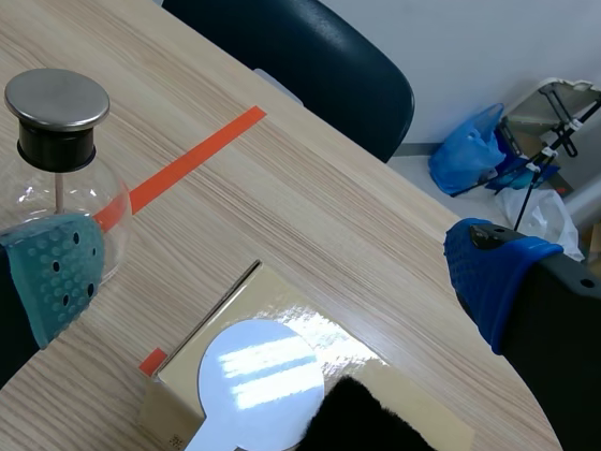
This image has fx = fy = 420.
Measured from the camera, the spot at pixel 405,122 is 602 millimetres away.
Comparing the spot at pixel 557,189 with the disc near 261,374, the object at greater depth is the spot at pixel 557,189.
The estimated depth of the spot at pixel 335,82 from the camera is 610 millimetres.
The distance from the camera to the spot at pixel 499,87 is 1730 millimetres.
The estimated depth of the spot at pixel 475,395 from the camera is 418 millimetres.
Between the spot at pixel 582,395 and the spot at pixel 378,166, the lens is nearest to the spot at pixel 582,395.
